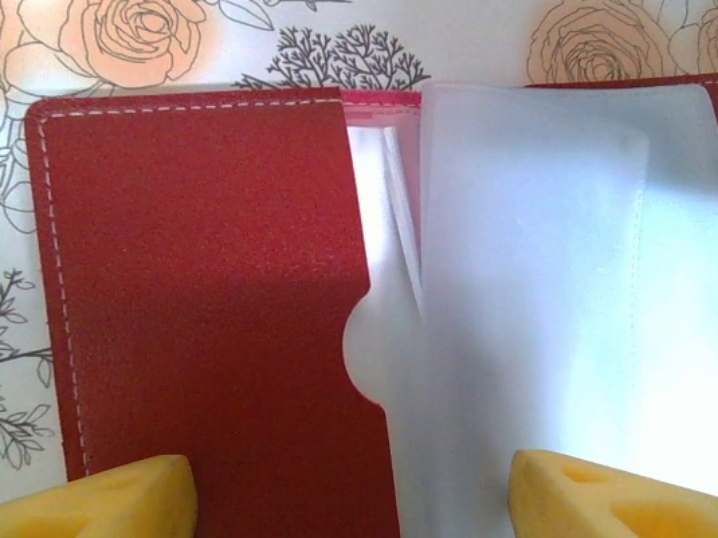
Tell me the distance between the camera and the surface at x=400, y=145. Give it in centimetres. No need to be exact. Just the number.
=> 11
Estimate the real-world distance between the surface at x=188, y=471 and the surface at x=568, y=365. Give it in centimetres. No need to be exact. Just the number.
=> 8
How far does the surface at x=646, y=154 lie from the point of view of this shot? Give it in centimetres. No need to be exact. Just the number.
=> 12
depth check: the surface at x=172, y=438 beyond the surface at x=690, y=507? True or false?
=> true
need distance the surface at x=400, y=145 to the surface at x=646, y=154
Give it in centimetres. No need to be exact. Just the number.
=> 6
Check which of the surface at x=188, y=471 and the surface at x=334, y=32 is farther from the camera.
=> surface at x=334, y=32
How far do you reckon the surface at x=334, y=32 is from the surface at x=172, y=438? Give it in centimetres. No need to be exact. Just the number.
=> 9
Estimate the distance from the camera to the surface at x=568, y=365. Give it in centimetres. No need to be exact. Just the number.
=> 11
